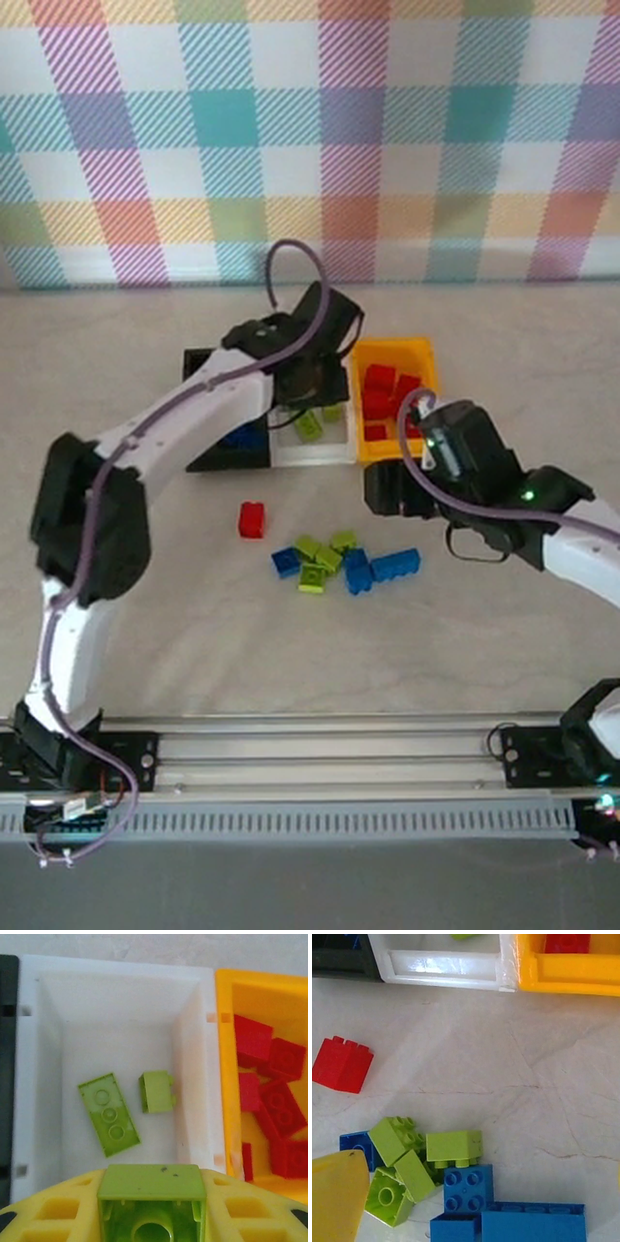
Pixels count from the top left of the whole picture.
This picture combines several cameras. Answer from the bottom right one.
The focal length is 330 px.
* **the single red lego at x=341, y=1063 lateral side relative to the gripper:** left
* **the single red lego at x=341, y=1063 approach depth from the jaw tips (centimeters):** 17
